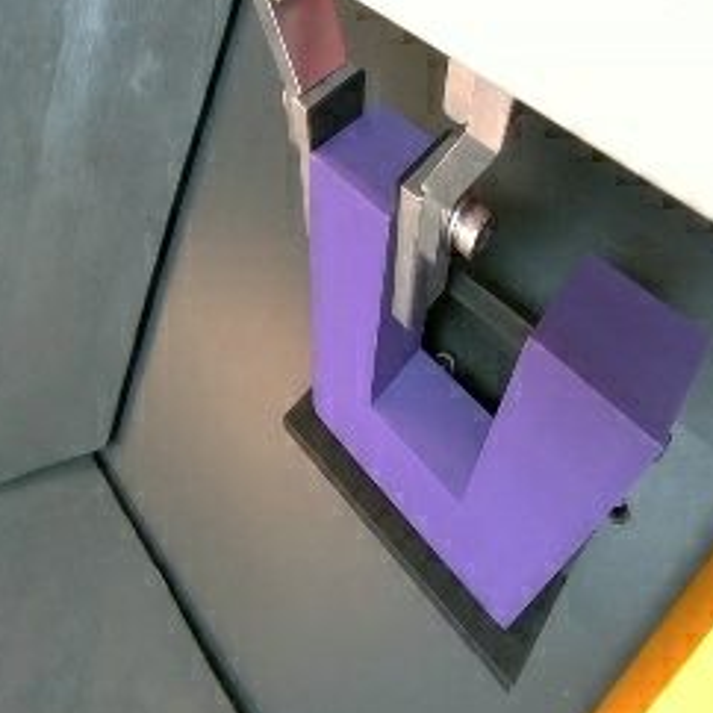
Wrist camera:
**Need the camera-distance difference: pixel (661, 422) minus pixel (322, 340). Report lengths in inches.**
Around -3 in.

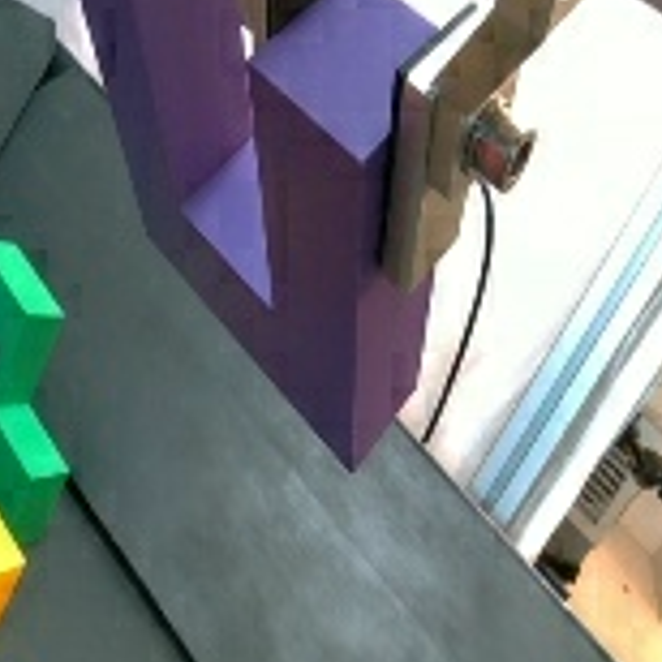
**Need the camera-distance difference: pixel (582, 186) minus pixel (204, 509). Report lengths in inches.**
Around 3 in.

